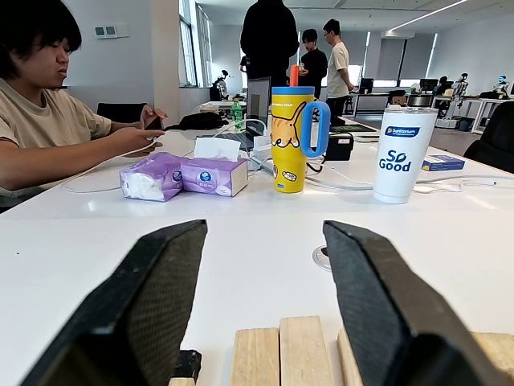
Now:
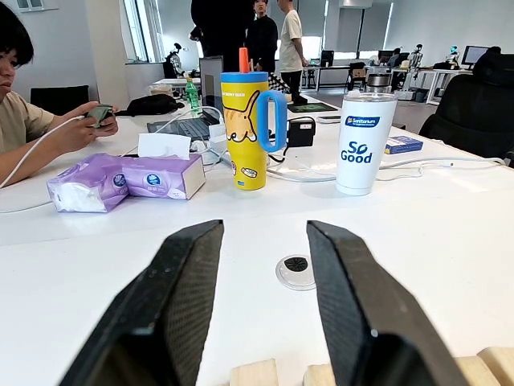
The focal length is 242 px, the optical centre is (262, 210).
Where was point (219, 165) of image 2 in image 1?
[260, 171]
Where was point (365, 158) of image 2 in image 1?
[404, 166]
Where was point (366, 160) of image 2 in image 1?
[405, 168]
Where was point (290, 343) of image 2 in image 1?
[325, 312]
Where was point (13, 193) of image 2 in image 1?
[88, 179]
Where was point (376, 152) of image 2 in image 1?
[415, 161]
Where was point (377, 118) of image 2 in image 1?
[417, 128]
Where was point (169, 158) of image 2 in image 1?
[220, 159]
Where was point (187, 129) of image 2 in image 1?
hidden
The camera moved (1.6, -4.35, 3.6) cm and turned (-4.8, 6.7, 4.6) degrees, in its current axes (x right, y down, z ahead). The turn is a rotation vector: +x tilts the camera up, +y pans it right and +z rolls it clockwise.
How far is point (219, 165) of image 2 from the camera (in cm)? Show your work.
Same point in image 1: (260, 171)
Lens distortion: small
With the camera's turn undone = (260, 171) rotated by (4.8, -6.7, -4.6) degrees = (227, 151)
Disparity in y = 151 - 165 = -14 px
Pixels from centre = 151 - 210 = -59 px
Depth = (focal length * move down - pixels from centre * move ahead) / disparity = (242 * (-4.35) - (-59) * 3.6) / (-14) = (-1052.7 - (-212.4)) / (-14) = -840.3 / (-14) = 60.0 cm
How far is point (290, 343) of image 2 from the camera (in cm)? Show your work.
Same point in image 1: (325, 312)
Lens distortion: small
With the camera's turn undone = (325, 312) rotated by (4.8, -6.7, -4.6) degrees = (301, 283)
Disparity in y = 283 - 343 = -60 px
Pixels from centre = 283 - 210 = 73 px
Depth = (focal length * move down - pixels from centre * move ahead) / disparity = (242 * (-4.35) - 73 * 3.6) / (-60) = (-1052.7 - 262.8) / (-60) = -1315.5 / (-60) = 21.9 cm
